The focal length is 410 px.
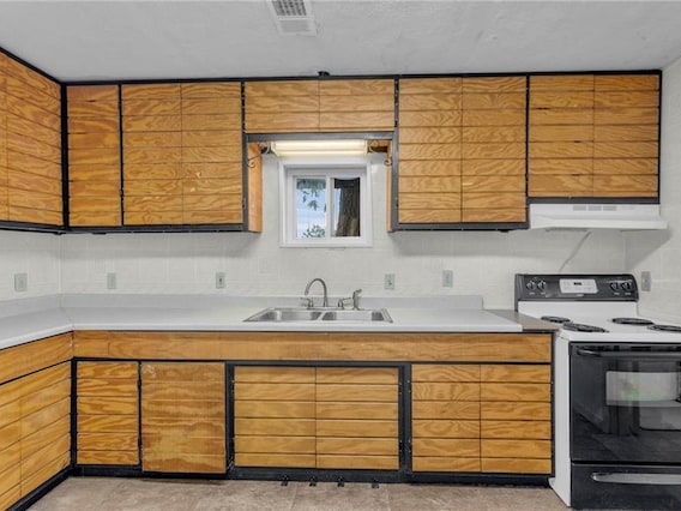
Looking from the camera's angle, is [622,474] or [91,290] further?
[91,290]

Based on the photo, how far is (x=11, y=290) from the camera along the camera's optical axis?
2585mm

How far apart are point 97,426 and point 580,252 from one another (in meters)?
3.18

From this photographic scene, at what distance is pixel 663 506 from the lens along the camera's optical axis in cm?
201

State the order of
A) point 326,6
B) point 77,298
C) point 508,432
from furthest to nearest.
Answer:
1. point 77,298
2. point 508,432
3. point 326,6

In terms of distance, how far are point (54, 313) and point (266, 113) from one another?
1.87m

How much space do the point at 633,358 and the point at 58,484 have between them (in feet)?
10.1

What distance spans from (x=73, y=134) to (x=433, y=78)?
89.6 inches

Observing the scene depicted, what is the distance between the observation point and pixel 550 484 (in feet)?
7.27

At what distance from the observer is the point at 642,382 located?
6.58 ft

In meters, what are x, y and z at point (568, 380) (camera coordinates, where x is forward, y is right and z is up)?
(2.08, 1.16, -0.64)

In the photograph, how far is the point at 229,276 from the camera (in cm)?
291

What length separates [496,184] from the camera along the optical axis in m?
2.50

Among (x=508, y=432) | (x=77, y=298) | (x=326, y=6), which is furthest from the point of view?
(x=77, y=298)

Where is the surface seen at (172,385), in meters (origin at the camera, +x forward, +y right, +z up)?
(2.30, -0.94, -0.72)

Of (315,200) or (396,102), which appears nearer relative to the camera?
(396,102)

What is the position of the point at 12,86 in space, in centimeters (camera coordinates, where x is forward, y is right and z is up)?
(225, -178, 91)

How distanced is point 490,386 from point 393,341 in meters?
0.57

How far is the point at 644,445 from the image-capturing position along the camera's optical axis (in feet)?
6.59

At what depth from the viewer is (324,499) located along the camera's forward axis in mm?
2132

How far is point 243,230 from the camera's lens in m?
2.59

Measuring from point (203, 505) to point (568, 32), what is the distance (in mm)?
3007
